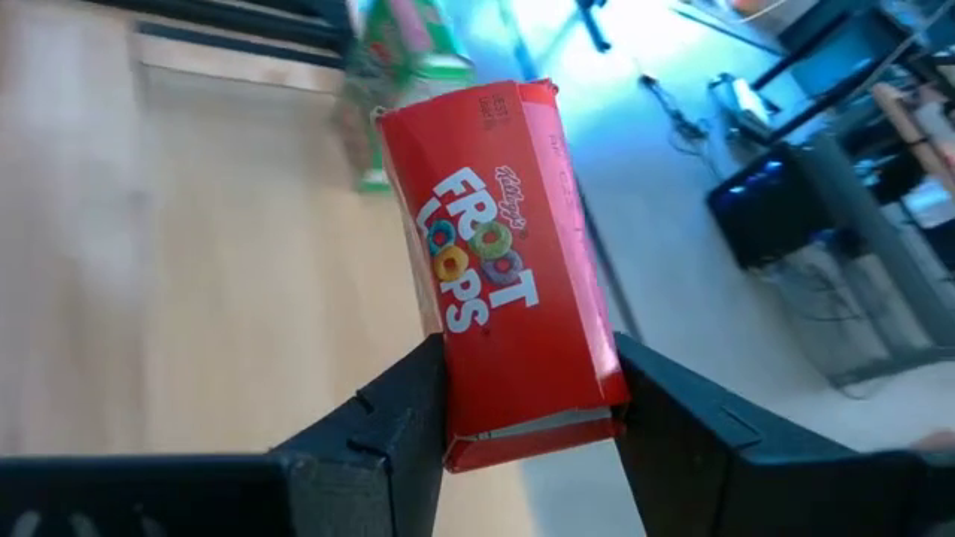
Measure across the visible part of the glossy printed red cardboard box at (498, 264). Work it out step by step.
Physical size ≈ 7.0 cm
Endpoints: (459, 91), (542, 452)
Size in pixels = √((542 - 459)² + (452 - 91)²) = 370 px
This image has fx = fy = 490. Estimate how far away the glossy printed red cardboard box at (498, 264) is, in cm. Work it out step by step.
Depth = focal length · physical size / size in pixels = 490 · 7.0 / 370 = 9.3 cm
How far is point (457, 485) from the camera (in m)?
0.285
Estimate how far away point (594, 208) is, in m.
2.166
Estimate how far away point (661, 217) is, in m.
2.381
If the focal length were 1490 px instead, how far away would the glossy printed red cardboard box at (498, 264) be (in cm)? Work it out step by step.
Depth = focal length · physical size / size in pixels = 1490 · 7.0 / 370 = 28.2 cm
